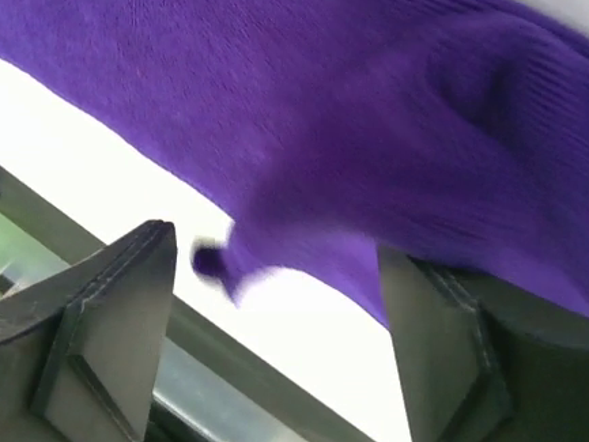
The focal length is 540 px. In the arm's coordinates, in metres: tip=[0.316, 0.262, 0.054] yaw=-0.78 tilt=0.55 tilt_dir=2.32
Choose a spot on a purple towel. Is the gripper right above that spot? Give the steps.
Purple towel: at (344, 91)
Spot straight below the gripper: (318, 156)
Gap right in the picture ~ 0.007 m
Gap up in the picture ~ 0.032 m
Picture right, in the arm's axes = (cos(yaw), sin(yaw)) = (cos(-0.78), sin(-0.78)) = (0.711, -0.703)
Picture up, in the arm's axes = (-sin(yaw), cos(yaw)) = (0.703, 0.711)
Move = gap right * picture right + gap up * picture up = 0.007 * (0.711, -0.703) + 0.032 * (0.703, 0.711) = (0.027, 0.018) m
New position = tip + move = (0.316, 0.262) + (0.027, 0.018) = (0.343, 0.280) m
Length of the move = sqrt(0.027**2 + 0.018**2) = 0.032 m
Lined up (within 0.02 m)? 0.032 >= 0.02, so no
